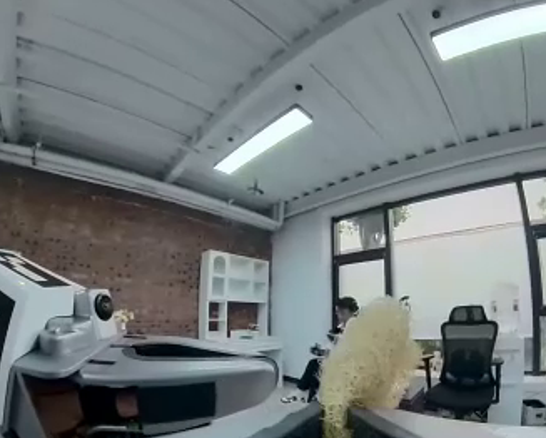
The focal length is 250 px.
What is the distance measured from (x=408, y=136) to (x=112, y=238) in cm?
345.8

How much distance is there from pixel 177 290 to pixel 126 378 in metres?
3.410

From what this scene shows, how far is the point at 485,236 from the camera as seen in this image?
2154 millimetres

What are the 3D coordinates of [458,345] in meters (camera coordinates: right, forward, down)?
(1.570, 1.582, 1.040)

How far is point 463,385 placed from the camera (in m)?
1.355

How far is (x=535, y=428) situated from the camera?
236mm

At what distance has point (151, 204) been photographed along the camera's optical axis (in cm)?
331.0

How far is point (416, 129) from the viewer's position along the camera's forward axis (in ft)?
7.520

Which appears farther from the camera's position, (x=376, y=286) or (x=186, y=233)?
(x=186, y=233)

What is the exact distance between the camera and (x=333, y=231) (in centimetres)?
376.5

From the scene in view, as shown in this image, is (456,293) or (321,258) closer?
(456,293)

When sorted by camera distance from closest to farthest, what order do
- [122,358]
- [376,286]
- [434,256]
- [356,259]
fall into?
1. [122,358]
2. [434,256]
3. [376,286]
4. [356,259]

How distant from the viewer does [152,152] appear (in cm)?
303.8

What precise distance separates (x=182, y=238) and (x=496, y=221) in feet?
12.687

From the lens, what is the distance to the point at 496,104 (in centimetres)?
169.1

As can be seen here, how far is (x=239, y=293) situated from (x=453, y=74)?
3430mm

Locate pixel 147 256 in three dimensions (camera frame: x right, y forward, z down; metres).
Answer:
(-1.557, 3.096, 0.407)

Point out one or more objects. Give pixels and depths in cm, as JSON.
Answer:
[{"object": "scrubber", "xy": [361, 356], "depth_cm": 9.5}]
